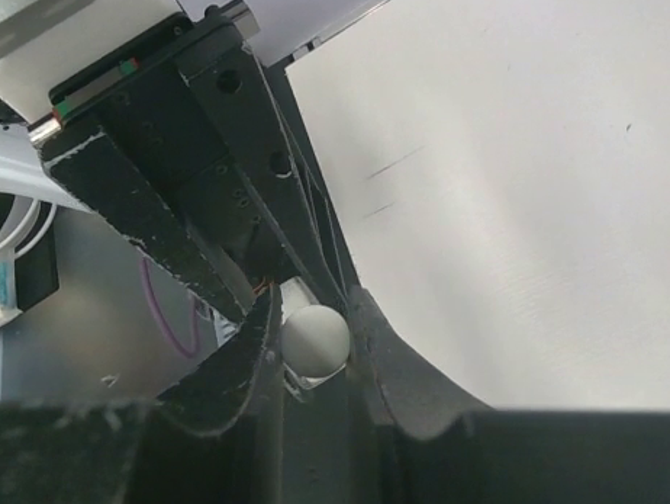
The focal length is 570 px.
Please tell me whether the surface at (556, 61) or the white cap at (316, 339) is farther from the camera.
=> The farther one is the surface at (556, 61).
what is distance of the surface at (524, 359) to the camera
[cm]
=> 45.5 centimeters or so.
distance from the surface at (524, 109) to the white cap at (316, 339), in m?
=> Roughly 0.470 meters in a straight line.
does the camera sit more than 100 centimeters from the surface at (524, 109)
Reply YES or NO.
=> NO.
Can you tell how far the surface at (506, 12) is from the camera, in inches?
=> Roughly 22.7 inches.
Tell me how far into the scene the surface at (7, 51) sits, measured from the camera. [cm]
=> Looks like 15.3 centimeters.
